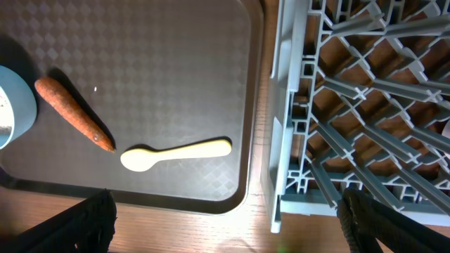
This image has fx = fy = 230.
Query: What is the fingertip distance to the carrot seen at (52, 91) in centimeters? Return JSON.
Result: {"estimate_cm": 29.4}
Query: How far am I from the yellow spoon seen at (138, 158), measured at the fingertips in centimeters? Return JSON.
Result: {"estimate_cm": 25.5}
